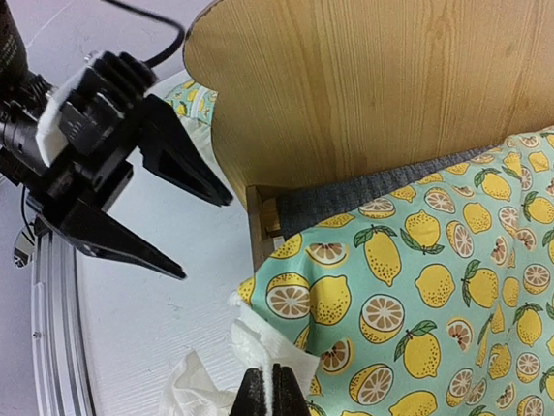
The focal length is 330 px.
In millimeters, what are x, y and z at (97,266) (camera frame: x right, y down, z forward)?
(-250, 80, 413)

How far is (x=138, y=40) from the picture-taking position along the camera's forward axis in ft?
1.876

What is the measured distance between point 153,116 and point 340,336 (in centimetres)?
16.5

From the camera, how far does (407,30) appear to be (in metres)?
0.184

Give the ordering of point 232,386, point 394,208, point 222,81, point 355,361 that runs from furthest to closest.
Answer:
point 232,386 → point 222,81 → point 394,208 → point 355,361

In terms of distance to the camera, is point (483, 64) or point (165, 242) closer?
point (483, 64)

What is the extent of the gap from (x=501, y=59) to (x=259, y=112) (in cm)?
19.7

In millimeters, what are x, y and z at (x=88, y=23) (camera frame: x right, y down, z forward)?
(-356, -354, 499)

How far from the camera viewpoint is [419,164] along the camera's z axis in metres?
0.285

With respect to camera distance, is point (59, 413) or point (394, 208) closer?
point (394, 208)

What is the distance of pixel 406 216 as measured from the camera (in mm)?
170

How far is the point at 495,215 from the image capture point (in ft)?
0.584

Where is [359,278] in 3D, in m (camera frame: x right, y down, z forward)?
(0.036, 0.030, 0.139)

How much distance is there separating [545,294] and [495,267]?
6.3 cm

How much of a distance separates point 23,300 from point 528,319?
2.016ft

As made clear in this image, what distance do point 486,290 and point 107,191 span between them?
0.787 feet

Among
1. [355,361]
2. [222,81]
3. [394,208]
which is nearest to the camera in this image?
[355,361]

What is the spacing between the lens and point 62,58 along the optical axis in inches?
20.57

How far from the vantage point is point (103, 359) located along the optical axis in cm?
33.4

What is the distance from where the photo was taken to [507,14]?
170 mm

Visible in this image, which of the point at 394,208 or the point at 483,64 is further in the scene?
the point at 483,64

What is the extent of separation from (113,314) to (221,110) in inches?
11.64

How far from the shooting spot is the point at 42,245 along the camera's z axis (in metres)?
0.453
